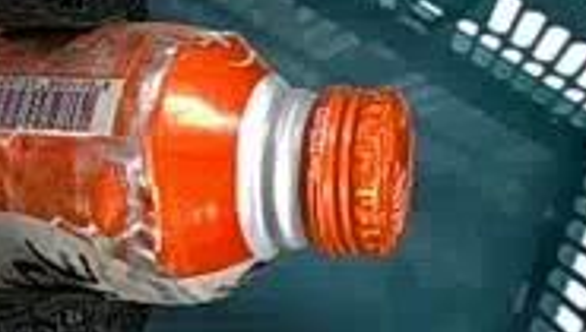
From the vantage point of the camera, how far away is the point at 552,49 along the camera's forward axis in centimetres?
29.4

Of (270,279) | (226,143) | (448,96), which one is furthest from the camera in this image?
(448,96)

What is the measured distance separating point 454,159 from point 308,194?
0.736 ft

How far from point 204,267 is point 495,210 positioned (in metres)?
0.240

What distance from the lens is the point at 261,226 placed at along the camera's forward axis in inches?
5.73

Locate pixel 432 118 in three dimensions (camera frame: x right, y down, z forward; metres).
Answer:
(0.073, -0.025, 0.350)

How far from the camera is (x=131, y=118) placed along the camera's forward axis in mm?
142

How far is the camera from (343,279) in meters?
0.330

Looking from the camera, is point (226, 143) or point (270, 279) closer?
point (226, 143)

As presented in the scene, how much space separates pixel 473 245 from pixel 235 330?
12.6 centimetres

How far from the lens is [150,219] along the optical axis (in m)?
0.141

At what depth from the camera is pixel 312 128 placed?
142 millimetres

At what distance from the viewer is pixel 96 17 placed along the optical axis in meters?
0.161

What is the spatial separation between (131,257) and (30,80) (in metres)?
0.045

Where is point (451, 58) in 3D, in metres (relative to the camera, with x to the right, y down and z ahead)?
(0.082, -0.055, 0.345)

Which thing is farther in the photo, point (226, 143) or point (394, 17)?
point (394, 17)

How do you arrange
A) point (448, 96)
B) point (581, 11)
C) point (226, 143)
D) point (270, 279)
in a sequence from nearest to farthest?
point (226, 143)
point (581, 11)
point (270, 279)
point (448, 96)

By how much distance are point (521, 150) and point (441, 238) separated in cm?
6.8

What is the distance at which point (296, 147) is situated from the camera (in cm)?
14.2

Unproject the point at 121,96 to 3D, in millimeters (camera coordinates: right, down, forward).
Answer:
(-34, -14, 145)

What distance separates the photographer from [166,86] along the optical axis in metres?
0.143

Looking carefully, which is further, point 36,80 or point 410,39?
point 410,39
